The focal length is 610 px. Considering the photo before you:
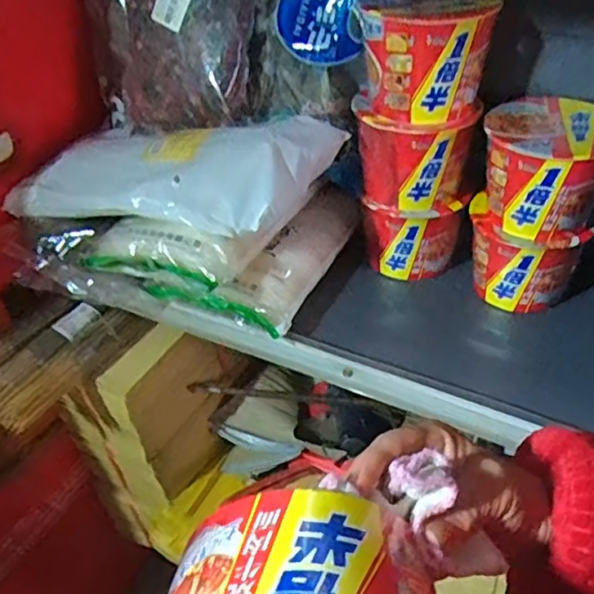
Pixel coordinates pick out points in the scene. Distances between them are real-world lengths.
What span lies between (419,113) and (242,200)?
0.691ft

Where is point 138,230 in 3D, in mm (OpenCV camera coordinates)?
(-180, -74, 723)

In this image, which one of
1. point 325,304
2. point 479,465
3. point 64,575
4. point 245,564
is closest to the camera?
point 245,564

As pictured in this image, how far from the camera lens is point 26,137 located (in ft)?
2.803

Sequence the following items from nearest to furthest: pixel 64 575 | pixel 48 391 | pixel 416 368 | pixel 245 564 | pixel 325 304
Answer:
pixel 245 564 → pixel 416 368 → pixel 325 304 → pixel 48 391 → pixel 64 575

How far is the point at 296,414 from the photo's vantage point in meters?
1.029

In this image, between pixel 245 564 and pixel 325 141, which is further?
pixel 325 141

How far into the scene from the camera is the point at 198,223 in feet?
2.258

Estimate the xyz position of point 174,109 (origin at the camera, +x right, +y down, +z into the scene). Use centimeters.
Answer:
(-14.9, -22.8, 79.0)

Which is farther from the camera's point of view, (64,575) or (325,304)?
(64,575)

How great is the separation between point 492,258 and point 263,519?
0.538 meters

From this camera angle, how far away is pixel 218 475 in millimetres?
1047

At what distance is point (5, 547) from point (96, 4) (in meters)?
0.824

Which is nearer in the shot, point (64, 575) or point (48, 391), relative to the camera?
point (48, 391)

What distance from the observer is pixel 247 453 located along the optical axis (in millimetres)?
1020

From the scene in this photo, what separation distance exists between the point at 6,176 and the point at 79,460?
19.57 inches

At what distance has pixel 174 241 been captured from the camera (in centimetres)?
69.3

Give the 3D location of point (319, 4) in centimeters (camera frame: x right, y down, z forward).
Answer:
(2.8, -33.6, 73.8)

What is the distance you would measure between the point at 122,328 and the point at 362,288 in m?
0.347

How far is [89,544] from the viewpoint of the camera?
3.605ft

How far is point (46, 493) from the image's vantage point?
1037mm

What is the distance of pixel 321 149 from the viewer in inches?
27.77

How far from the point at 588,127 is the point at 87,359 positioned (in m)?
0.679
